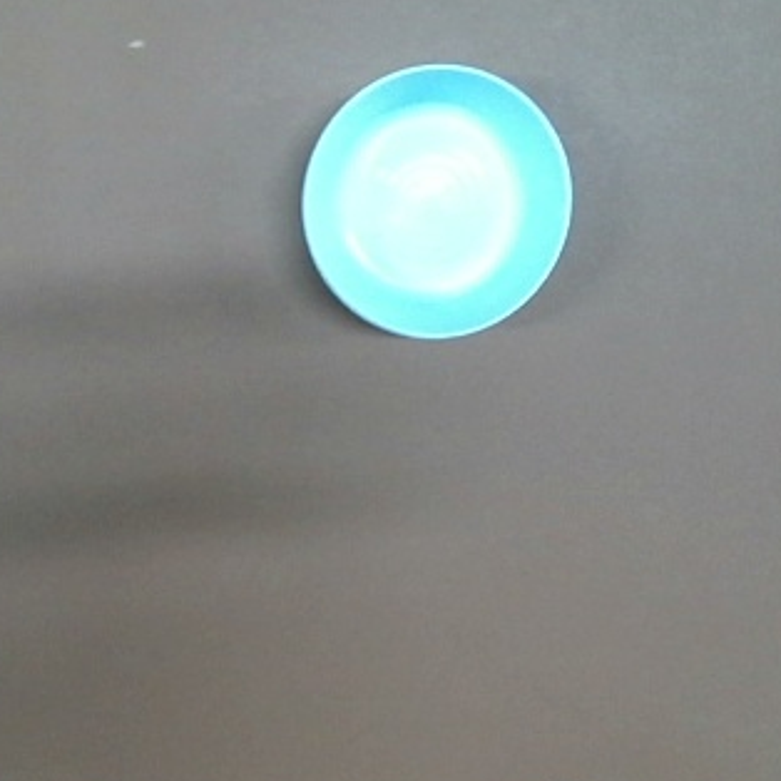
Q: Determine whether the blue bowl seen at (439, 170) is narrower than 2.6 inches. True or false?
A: false
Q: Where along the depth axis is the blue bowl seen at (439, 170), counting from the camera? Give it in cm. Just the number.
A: 46.7
